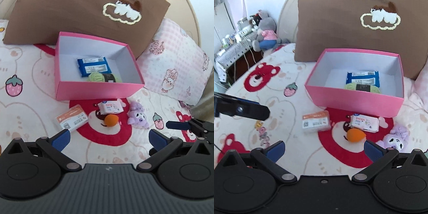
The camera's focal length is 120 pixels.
The camera is separated from the orange-and-white card box at (x=316, y=122) by 36 centimetres.
Looking at the orange ball at (x=355, y=135) and the bear-print blanket at (x=276, y=102), what sits nearer the lens is the orange ball.
Measured from the camera, the farther of the purple plush toy at (x=397, y=140) and the brown cushion at (x=363, y=30) is the brown cushion.
The range from the camera to the blue packet at (x=363, y=77) is 42 centimetres.
Of the spot at (x=371, y=181) and the cluttered side table at (x=231, y=48), the camera is farther from the cluttered side table at (x=231, y=48).
Seen from the camera, of the green yarn skein at (x=361, y=87) and the spot at (x=283, y=16) the further one is the spot at (x=283, y=16).
The white tissue pack at (x=365, y=122) lies at roughly 34 centimetres from the camera.
From the camera, the spot at (x=267, y=86) is more distant than the pink box at (x=352, y=103) by 21 centimetres.
